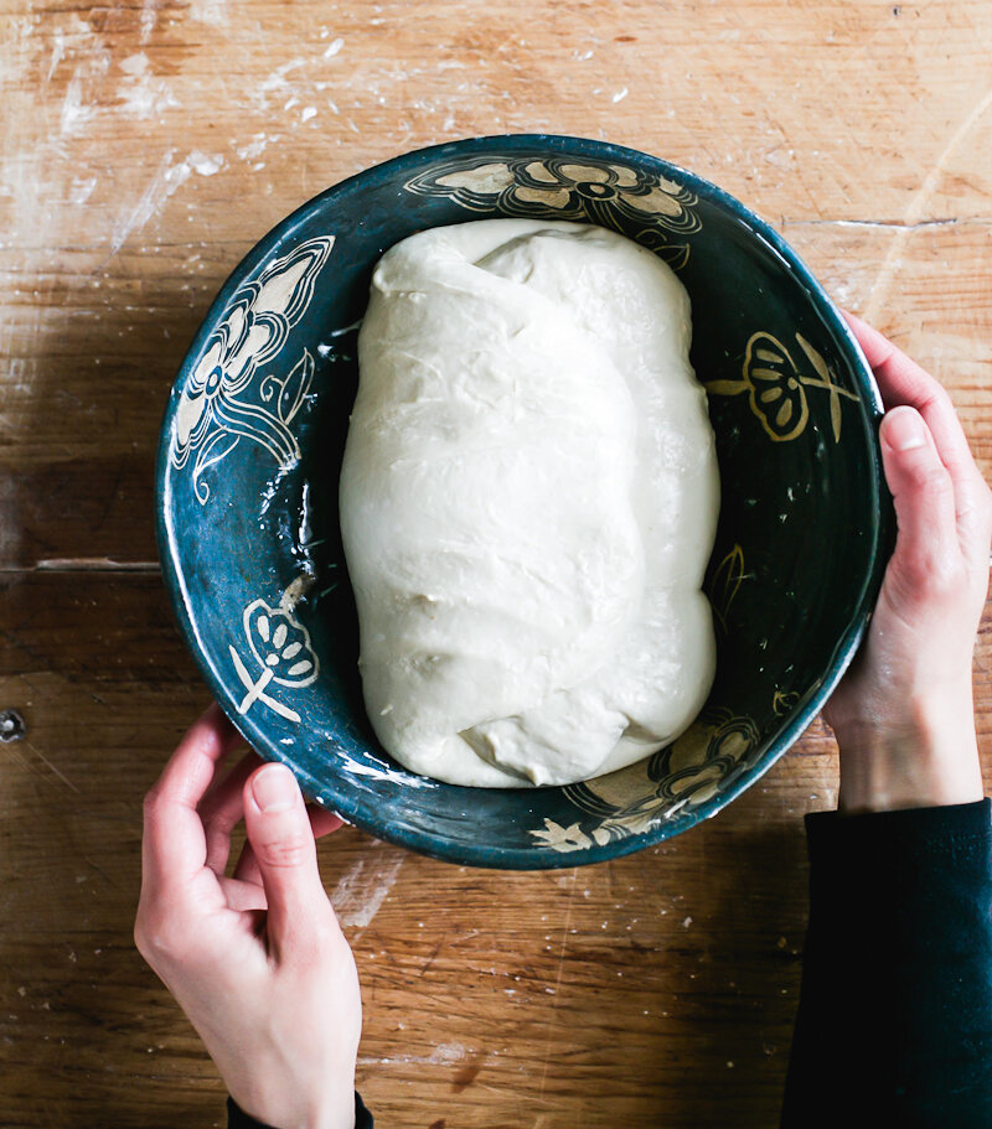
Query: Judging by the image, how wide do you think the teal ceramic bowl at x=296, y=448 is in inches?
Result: about 10.1 in
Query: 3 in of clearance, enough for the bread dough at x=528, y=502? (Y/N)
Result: N
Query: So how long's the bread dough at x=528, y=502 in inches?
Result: about 7.7 in
